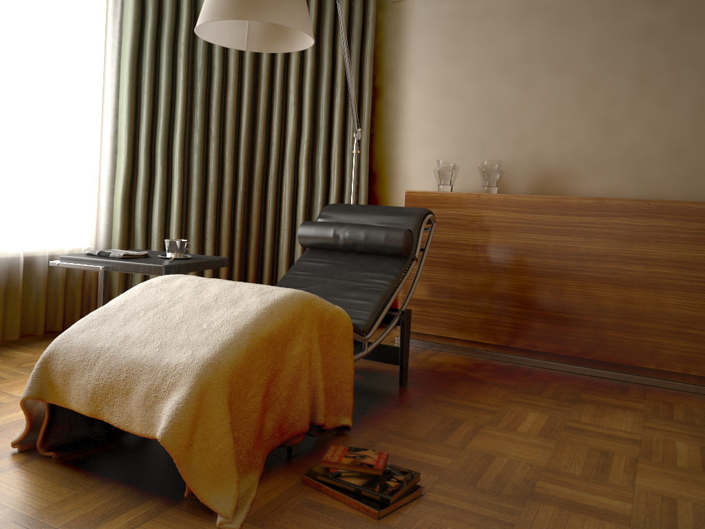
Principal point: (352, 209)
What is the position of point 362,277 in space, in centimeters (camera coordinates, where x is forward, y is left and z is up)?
(272, -4, -30)

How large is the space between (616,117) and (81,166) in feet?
9.78

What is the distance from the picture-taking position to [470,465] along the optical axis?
6.24ft

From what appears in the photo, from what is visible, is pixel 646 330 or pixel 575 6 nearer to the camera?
pixel 646 330

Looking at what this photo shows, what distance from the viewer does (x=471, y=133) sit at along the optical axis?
3809 mm

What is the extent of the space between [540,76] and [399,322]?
183cm

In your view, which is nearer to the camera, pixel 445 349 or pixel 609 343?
pixel 609 343

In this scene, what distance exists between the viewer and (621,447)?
6.98 ft

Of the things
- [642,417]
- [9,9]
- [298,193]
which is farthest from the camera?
[298,193]

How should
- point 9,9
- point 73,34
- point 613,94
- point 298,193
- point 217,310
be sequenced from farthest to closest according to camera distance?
1. point 298,193
2. point 613,94
3. point 73,34
4. point 9,9
5. point 217,310

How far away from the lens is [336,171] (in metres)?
3.83

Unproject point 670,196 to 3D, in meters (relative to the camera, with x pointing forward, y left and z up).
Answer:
(3.30, -1.72, 0.07)

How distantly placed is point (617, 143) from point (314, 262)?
1.86 m

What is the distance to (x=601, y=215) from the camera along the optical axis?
3044mm

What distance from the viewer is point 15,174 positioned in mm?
2988

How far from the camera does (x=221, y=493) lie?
4.97 feet

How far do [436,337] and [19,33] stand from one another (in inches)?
106

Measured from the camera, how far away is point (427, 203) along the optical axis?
347 cm

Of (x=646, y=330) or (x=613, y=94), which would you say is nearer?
(x=646, y=330)

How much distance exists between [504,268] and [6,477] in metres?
2.41

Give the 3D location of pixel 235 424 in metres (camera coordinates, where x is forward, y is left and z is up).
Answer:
(1.64, 0.32, -0.58)

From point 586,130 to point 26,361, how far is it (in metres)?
3.14

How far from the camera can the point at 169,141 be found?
11.7 ft
